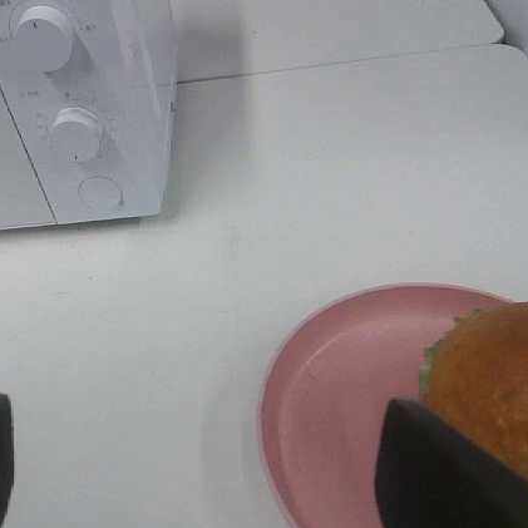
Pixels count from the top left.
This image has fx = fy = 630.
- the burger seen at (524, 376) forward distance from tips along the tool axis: 11.9 centimeters.
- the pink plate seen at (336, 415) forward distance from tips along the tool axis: 22.5 centimeters.
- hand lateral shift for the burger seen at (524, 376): 13.3 centimeters to the right.
